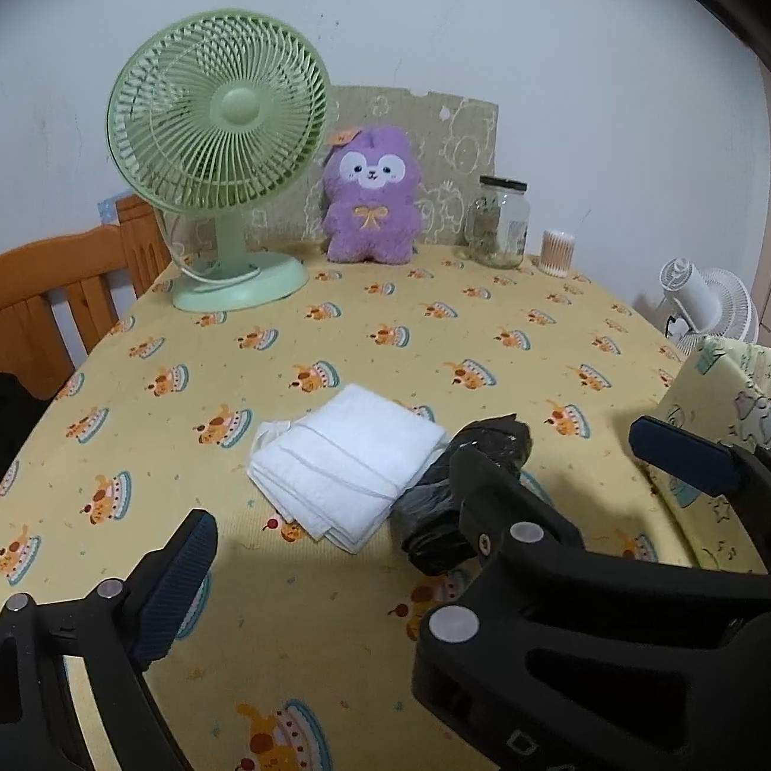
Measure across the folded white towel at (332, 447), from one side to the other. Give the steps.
Real size: about 6.3 cm
Opposite edges: (298, 419), (396, 500)
Size in pixels = sqrt((396 - 298)^2 + (500 - 419)^2) = 127 px
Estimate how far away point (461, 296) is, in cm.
38.2
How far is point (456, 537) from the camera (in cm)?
12.3
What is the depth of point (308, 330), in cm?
32.2
